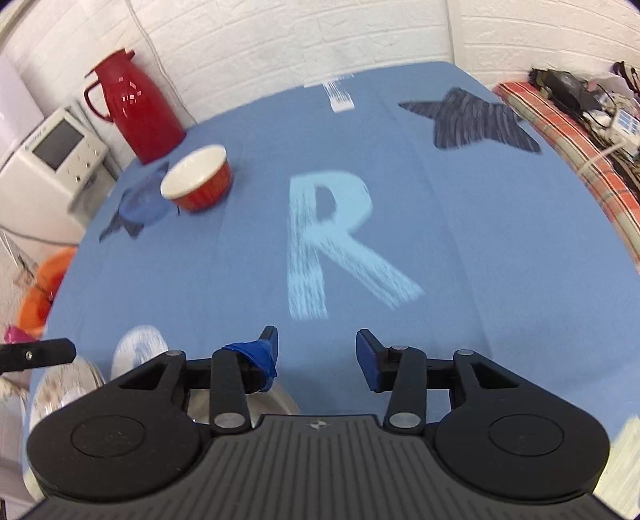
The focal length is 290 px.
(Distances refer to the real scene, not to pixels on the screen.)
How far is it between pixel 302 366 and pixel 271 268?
11.0 centimetres

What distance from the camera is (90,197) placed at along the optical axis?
64.7 centimetres

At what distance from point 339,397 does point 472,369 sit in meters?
0.150

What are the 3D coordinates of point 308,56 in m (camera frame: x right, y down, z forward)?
(-0.026, -0.464, 0.564)

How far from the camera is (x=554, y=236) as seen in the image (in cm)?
22.6

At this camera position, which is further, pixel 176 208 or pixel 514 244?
pixel 176 208

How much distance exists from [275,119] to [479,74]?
0.535 m

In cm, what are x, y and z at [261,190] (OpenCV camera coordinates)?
(-7.8, -9.4, 38.8)

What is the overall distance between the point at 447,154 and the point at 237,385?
360 mm

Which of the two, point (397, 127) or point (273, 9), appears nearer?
point (397, 127)

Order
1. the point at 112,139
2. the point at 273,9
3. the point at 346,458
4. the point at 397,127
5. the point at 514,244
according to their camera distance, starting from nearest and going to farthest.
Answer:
the point at 346,458
the point at 514,244
the point at 397,127
the point at 273,9
the point at 112,139

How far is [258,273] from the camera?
30.3cm

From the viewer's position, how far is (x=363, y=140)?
397 mm

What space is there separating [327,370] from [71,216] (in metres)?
0.775

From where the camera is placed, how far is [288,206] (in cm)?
35.2

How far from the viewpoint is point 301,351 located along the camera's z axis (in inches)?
9.38

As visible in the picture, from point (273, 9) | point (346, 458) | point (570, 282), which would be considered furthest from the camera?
point (273, 9)

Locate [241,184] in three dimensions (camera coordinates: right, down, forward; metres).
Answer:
(-0.114, -0.110, 0.413)

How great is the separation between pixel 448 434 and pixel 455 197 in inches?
11.29

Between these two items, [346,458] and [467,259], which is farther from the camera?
[467,259]

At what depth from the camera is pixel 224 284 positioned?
1.004 feet

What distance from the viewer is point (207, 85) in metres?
0.597

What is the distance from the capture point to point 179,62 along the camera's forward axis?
536 millimetres
